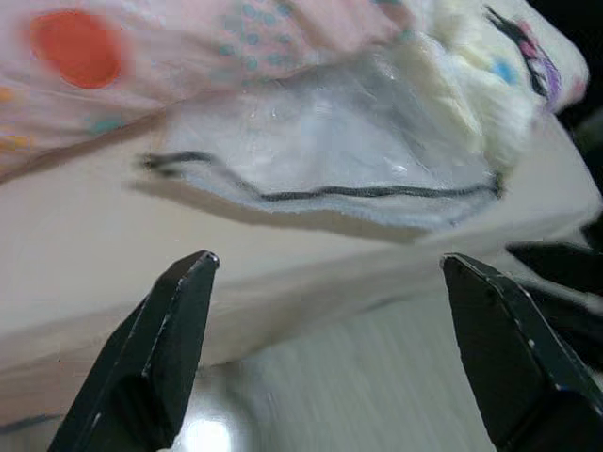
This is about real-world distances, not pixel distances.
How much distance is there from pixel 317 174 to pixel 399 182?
4.44 inches

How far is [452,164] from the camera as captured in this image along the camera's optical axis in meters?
0.483

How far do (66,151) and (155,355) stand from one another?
1.089 feet

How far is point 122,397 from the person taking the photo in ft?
0.214

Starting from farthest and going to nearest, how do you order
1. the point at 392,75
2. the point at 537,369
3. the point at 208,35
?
the point at 392,75 > the point at 208,35 > the point at 537,369

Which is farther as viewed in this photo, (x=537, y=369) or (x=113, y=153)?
(x=113, y=153)

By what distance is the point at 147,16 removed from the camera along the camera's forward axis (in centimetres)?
29.5

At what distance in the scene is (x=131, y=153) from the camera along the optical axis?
354 millimetres

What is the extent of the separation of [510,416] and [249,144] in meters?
0.339

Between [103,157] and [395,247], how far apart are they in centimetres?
32.3

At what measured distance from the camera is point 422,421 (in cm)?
84.6

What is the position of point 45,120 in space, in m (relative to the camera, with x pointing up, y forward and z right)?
(0.081, 0.296, -0.204)

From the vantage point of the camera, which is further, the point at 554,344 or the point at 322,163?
the point at 322,163

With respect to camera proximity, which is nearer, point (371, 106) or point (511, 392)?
point (511, 392)

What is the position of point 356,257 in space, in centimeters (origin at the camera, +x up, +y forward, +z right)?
(-3.8, 43.9, 5.7)

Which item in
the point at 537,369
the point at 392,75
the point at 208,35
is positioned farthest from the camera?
the point at 392,75

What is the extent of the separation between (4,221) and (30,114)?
0.281ft

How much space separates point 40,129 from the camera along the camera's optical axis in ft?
0.986

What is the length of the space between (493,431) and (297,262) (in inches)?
12.97

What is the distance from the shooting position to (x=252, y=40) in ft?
1.195

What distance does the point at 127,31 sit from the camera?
0.291m

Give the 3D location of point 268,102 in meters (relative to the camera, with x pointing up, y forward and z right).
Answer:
(0.132, 0.414, -0.042)

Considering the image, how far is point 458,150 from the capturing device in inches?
19.25
